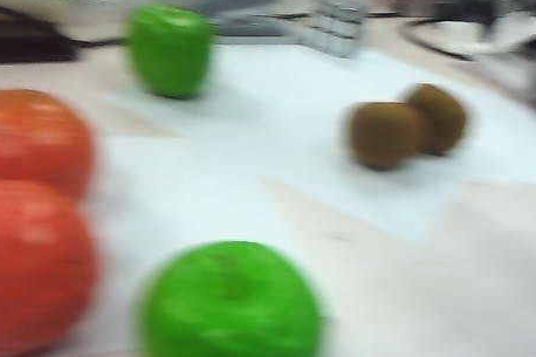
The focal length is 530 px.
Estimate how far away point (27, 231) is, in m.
0.215
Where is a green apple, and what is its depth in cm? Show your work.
Pixel: (169, 39)
Endpoints: (162, 94), (174, 7)
Size in the image = sqrt((174 - 162)**2 + (94 - 7)**2) = 88 px
Physical size ~ 7.5 cm
Depth = focal length * physical size / size in the image = 530 * 7.5 / 88 = 45.2 cm
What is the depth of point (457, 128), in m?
0.470
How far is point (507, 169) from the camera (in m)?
0.507
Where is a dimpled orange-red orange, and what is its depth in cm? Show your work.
Pixel: (13, 249)
Endpoints: (13, 180), (13, 355)
Size in the image = 355 - 180 = 175 px
Physical size ~ 7.5 cm
Depth = focal length * physical size / size in the image = 530 * 7.5 / 175 = 22.7 cm
